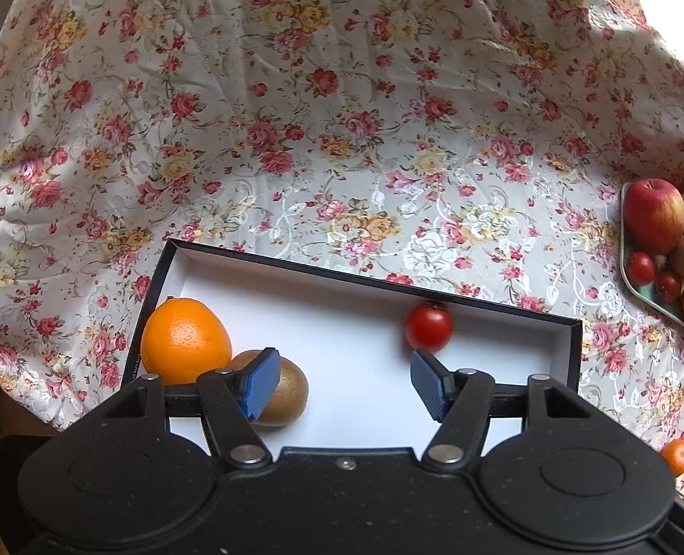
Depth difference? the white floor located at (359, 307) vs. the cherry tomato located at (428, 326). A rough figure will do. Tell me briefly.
Around 4 cm deeper.
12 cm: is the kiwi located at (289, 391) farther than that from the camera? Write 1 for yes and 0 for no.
1
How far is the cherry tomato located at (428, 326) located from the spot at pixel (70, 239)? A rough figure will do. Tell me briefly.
roughly 32 cm
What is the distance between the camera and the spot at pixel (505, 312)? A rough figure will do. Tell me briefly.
Estimated at 21 cm.
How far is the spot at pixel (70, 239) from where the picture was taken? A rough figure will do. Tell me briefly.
Estimated at 24 cm.
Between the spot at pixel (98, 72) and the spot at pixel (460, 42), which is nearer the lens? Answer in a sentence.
I'd say the spot at pixel (98, 72).
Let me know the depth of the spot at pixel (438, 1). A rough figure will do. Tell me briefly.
About 21 cm from the camera.
